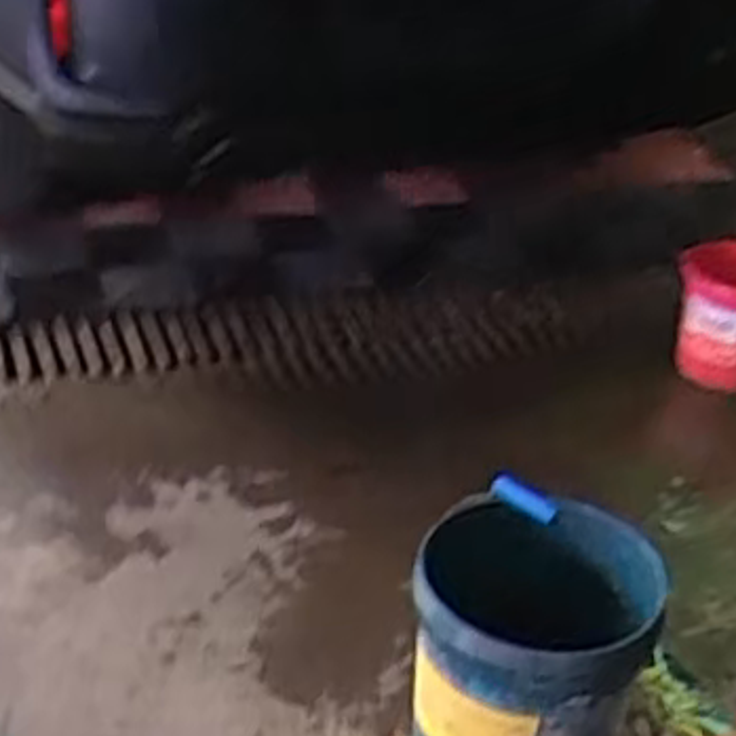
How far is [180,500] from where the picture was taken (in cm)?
226.6

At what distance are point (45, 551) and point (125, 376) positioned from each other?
0.90m

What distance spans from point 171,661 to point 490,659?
0.62 metres

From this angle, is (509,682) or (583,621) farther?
(583,621)

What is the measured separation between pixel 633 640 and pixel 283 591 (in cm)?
70.8

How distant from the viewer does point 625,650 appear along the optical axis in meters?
1.58

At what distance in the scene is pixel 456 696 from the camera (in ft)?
5.14

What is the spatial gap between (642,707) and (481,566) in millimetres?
393

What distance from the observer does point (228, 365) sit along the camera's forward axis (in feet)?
9.45

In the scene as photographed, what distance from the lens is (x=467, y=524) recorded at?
5.683 ft

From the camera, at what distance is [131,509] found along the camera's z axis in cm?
224.2

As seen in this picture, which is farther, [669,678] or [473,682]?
[669,678]

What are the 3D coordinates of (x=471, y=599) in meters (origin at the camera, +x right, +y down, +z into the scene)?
(0.135, 0.303, 1.713)

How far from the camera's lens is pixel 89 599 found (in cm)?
203.5

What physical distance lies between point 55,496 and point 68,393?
0.61 meters

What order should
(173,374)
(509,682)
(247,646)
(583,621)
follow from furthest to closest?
(173,374)
(247,646)
(583,621)
(509,682)

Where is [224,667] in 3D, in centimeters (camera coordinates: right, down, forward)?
(-21.0, 43.8, 190.5)

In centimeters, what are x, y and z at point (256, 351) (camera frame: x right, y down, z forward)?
(-25.2, -3.7, 298.6)

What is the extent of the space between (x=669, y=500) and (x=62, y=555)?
1254mm

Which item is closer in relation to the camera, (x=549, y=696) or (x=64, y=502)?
(x=549, y=696)

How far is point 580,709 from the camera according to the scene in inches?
61.99

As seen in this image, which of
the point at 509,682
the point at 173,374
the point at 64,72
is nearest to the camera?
the point at 509,682

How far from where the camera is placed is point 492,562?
1.73 meters
